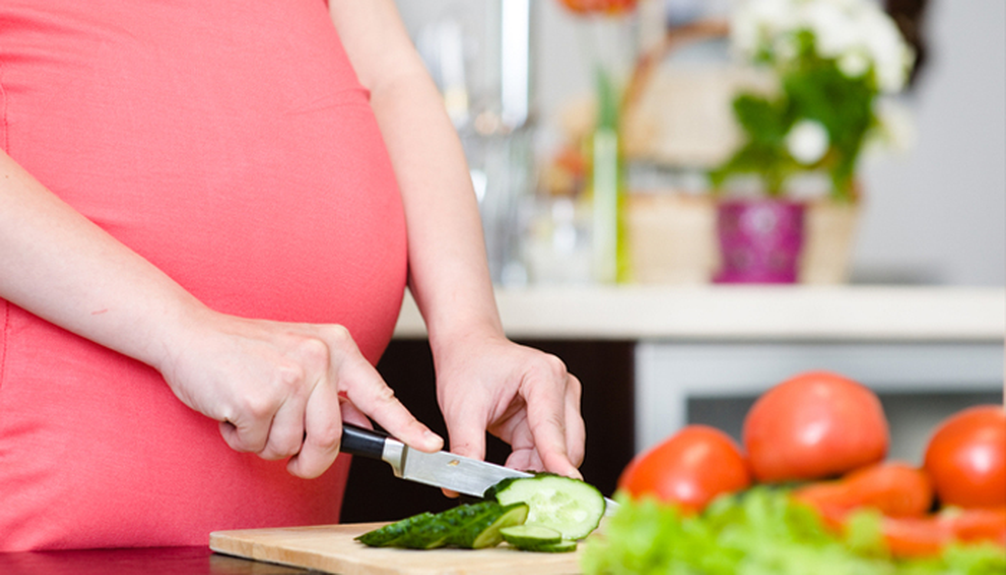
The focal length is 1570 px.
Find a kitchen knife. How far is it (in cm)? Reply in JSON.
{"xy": [430, 463], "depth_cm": 103.1}
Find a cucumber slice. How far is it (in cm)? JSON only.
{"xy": [555, 502], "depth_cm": 95.1}
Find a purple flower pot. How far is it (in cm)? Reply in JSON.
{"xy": [759, 240], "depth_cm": 190.6}
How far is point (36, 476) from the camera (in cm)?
96.0
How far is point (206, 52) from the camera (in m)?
1.054
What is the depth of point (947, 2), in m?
2.555
